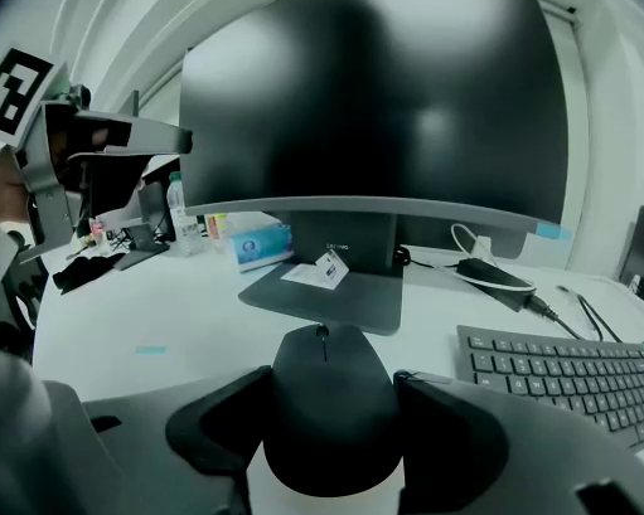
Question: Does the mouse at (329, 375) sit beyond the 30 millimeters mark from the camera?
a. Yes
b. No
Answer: a.

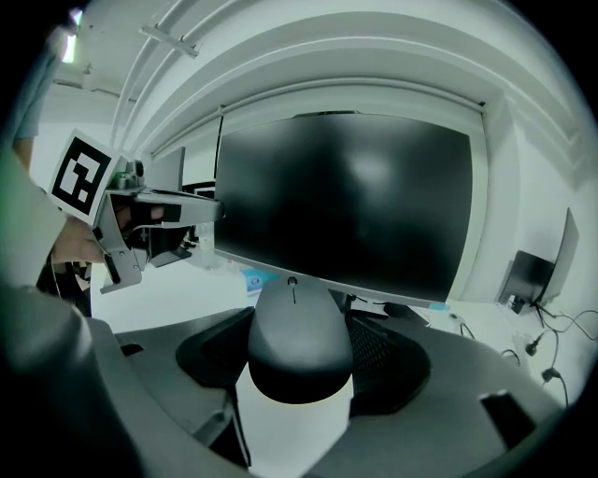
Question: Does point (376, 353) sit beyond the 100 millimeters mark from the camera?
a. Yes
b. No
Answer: b.

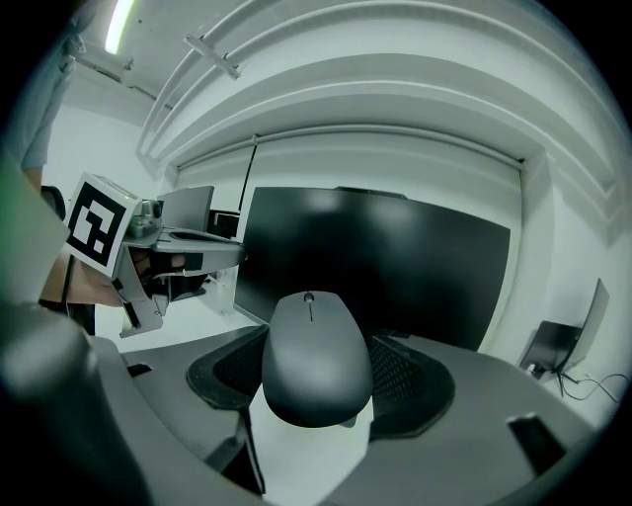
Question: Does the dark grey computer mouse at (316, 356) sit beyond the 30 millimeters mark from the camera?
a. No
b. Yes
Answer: b.

